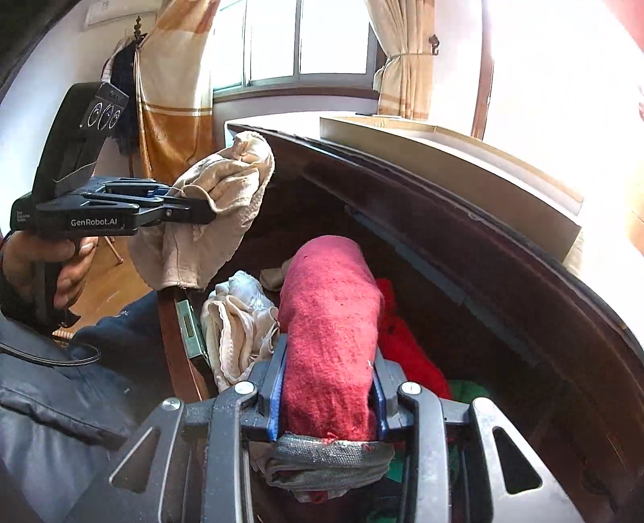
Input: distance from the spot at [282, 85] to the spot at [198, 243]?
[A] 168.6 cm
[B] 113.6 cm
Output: [A]
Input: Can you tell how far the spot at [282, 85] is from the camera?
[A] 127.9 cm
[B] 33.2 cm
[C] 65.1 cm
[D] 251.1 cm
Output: [A]
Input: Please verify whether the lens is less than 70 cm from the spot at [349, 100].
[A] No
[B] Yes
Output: [A]
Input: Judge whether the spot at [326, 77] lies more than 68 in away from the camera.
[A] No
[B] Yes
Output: [A]
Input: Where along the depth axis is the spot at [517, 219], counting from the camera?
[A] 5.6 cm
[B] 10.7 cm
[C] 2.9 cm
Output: [B]
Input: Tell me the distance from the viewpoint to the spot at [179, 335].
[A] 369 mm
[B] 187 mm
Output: [B]
